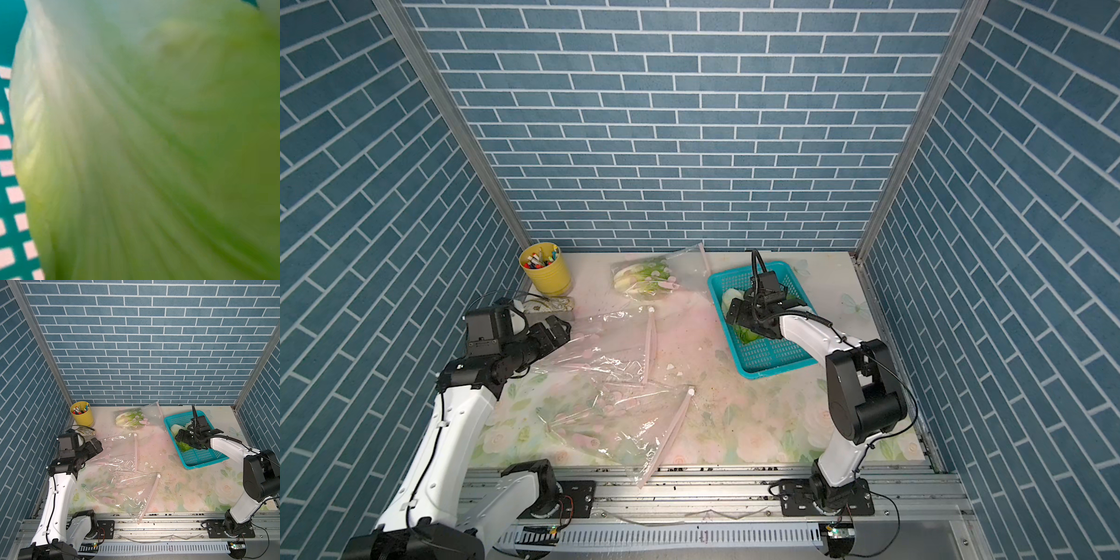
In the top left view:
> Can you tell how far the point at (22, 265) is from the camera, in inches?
5.1
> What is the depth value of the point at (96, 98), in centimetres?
10.1
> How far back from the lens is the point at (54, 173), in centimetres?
10.6
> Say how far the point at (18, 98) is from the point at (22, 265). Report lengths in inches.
2.2
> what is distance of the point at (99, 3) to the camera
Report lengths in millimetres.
117
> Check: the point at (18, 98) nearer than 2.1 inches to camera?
no
